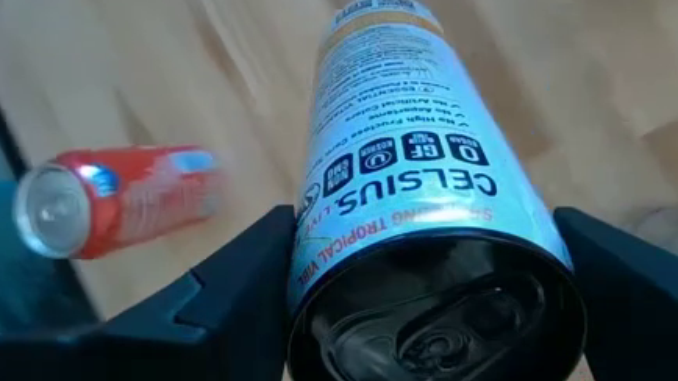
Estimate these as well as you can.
Putting the white can at (431, 255) into the spot the red can at (105, 197) currently occupies means moving it which way in the image, left or right?
left

If the camera rolled a half turn around its lens axis, which side of the image would the red can at (105, 197) be on, left or right?
right

